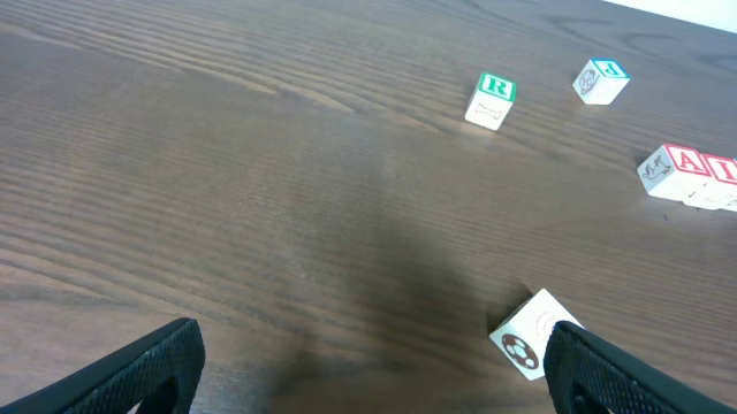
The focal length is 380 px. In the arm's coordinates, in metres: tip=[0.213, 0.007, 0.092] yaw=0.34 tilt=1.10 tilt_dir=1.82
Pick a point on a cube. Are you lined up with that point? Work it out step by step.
Cube: at (602, 79)
Going straight down, the gripper lands at: (333, 404)
Error right in the image ≈ 0.224 m
Error up in the image ≈ 0.264 m
Image right, in the arm's axes = (cos(yaw), sin(yaw)) = (cos(0.34), sin(0.34)) = (0.943, 0.333)
Image up, in the arm's axes = (-sin(yaw), cos(yaw)) = (-0.333, 0.943)
Move = error right × image right + error up × image up = 0.224 × (0.943, 0.333) + 0.264 × (-0.333, 0.943) = (0.123, 0.324) m
Target = tip + move = (0.213, 0.007) + (0.123, 0.324) = (0.336, 0.331) m
Length of the move = √(0.123² + 0.324²) = 0.347 m
Lined up (within 0.02 m)? 0.347 ≥ 0.02, so no
